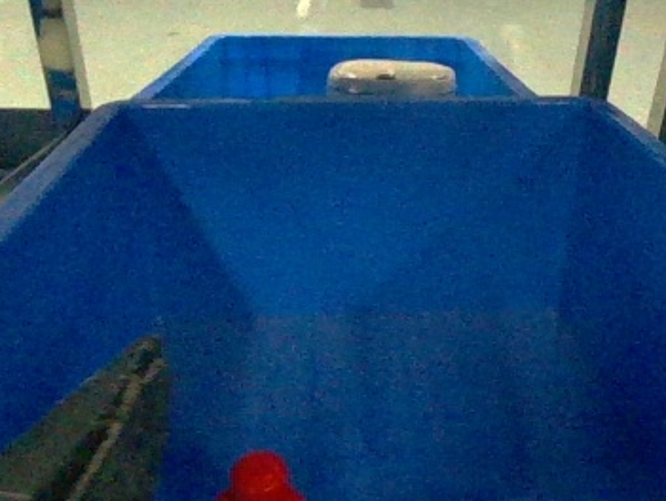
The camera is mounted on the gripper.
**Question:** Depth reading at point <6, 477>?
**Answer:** Estimated at 75 mm.

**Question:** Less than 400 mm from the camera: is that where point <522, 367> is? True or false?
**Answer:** False

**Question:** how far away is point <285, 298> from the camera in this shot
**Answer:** Its depth is about 582 mm.

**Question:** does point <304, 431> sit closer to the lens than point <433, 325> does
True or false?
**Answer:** True

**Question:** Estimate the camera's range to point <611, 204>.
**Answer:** Close to 486 mm.

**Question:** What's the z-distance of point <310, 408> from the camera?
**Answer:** Somewhere near 493 mm.

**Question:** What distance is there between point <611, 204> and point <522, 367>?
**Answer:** 129 mm or so.

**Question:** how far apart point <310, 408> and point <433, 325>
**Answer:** Around 129 mm, point to point.

